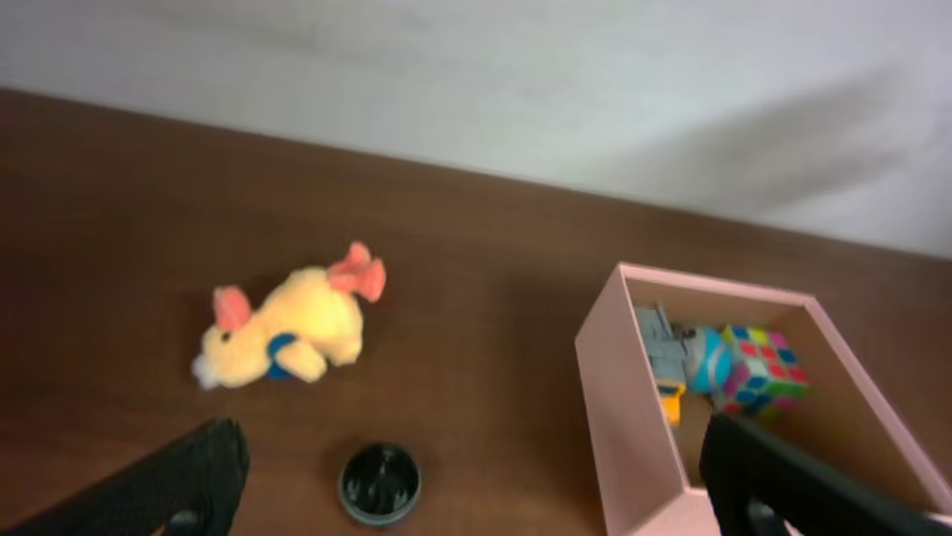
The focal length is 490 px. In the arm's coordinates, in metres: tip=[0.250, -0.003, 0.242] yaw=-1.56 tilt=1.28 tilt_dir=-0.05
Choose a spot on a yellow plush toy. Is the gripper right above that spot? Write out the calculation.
Yellow plush toy: pixel (275, 343)
Where the gripper would land: below the image
Error right in the image ≈ -0.104 m
Error up in the image ≈ 0.166 m
Image right, in the arm's axes = (cos(yaw), sin(yaw)) = (cos(-1.56), sin(-1.56)) = (0.011, -1.000)
Image up, in the arm's axes = (-sin(yaw), cos(yaw)) = (1.000, 0.011)
Move = error right × image right + error up × image up = -0.104 × (0.011, -1.000) + 0.166 × (1.000, 0.011) = (0.165, 0.106) m
Goal = tip + move = (0.250, -0.003) + (0.165, 0.106) = (0.415, 0.103) m
Length of the move = √(0.165² + 0.106²) = 0.196 m
Lined up (within 0.02 m)? 0.196 ≥ 0.02, so no
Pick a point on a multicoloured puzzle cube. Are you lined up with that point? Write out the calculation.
Multicoloured puzzle cube: pixel (765, 387)
Where the gripper would land: below the image
Error right in the image ≈ 0.291 m
Error up in the image ≈ 0.183 m
Image right, in the arm's axes = (cos(yaw), sin(yaw)) = (cos(-1.56), sin(-1.56)) = (0.011, -1.000)
Image up, in the arm's axes = (-sin(yaw), cos(yaw)) = (1.000, 0.011)
Move = error right × image right + error up × image up = 0.291 × (0.011, -1.000) + 0.183 × (1.000, 0.011) = (0.186, -0.289) m
Goal = tip + move = (0.250, -0.003) + (0.186, -0.289) = (0.436, -0.292) m
Length of the move = √(0.186² + (-0.289)²) = 0.344 m
Lined up (within 0.02 m)? 0.344 ≥ 0.02, so no
